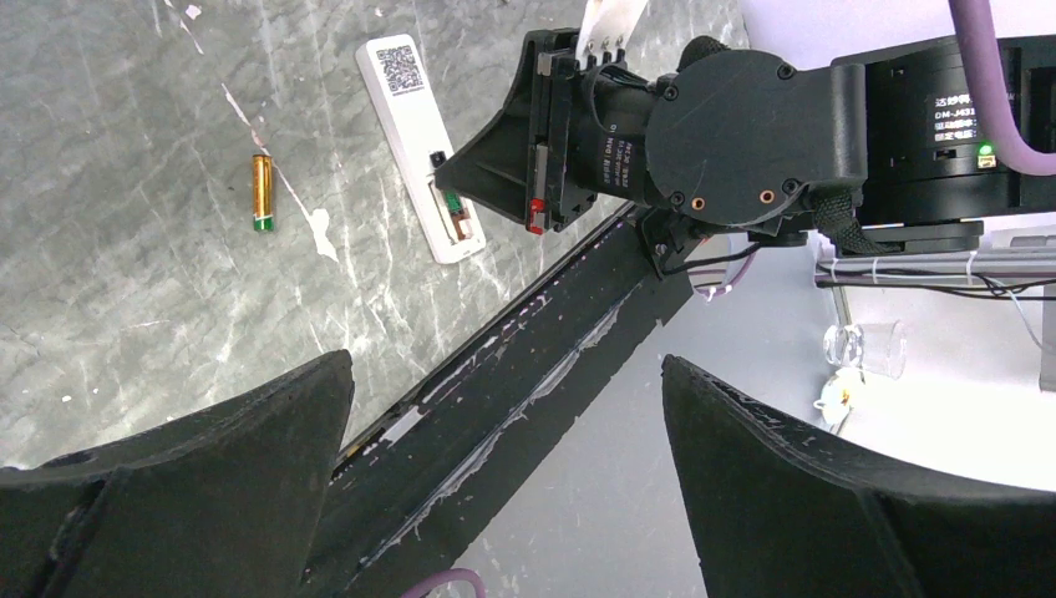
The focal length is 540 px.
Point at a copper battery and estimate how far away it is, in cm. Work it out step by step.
Position in the image: (262, 161)
Edges: (262, 154), (264, 230)
Apparent size = sqrt((264 - 262)^2 + (230 - 154)^2) = 76 px
Actual size: about 4.3 cm
Distance from the camera = focal length * actual size / apparent size = 540 * 4.3 / 76 = 30.6 cm
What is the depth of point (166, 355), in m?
0.281
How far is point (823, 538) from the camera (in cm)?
6.9
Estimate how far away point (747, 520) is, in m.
0.092
